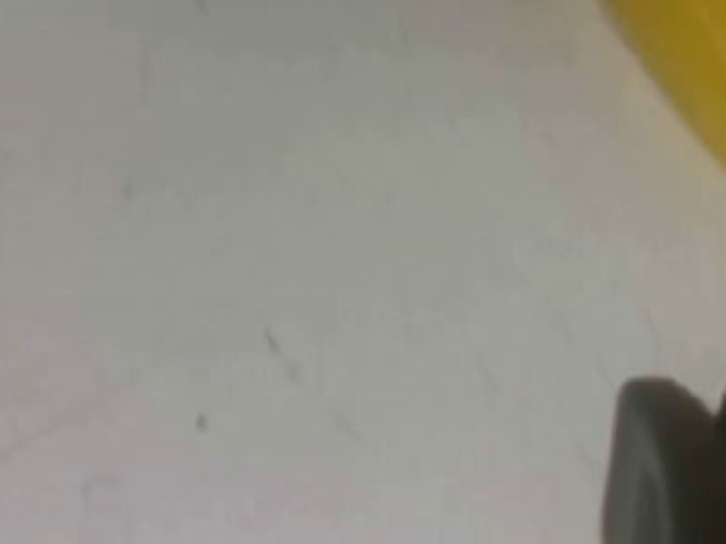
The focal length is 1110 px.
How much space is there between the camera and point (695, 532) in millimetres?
87

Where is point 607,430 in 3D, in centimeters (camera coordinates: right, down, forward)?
(6.1, 4.0, 28.4)

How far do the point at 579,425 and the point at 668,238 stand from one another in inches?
2.06

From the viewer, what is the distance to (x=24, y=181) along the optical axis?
0.27 m

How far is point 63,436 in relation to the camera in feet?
0.89

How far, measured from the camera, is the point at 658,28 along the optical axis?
27.1cm

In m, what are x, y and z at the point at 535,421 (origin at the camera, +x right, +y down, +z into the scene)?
(0.043, 0.037, 0.282)

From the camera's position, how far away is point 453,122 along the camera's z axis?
282mm

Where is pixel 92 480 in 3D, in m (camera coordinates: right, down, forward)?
(-0.066, 0.051, 0.271)

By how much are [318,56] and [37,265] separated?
3.45 inches

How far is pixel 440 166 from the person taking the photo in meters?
0.28

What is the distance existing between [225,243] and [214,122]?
3.1cm

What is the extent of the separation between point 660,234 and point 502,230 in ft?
0.13

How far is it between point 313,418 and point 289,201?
5.4cm

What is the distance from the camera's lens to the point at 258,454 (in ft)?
0.90

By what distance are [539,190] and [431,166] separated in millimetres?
28

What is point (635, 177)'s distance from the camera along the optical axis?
28.7 centimetres

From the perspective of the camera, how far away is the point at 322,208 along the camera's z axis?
0.28 meters
